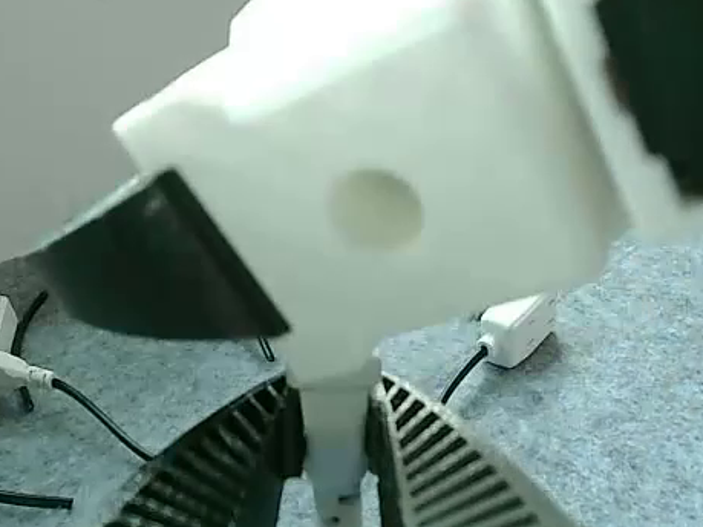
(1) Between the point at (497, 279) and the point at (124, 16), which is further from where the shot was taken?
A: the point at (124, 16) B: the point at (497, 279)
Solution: A
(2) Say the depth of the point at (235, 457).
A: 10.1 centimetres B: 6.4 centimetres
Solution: A
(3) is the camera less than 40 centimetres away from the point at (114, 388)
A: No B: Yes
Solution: B
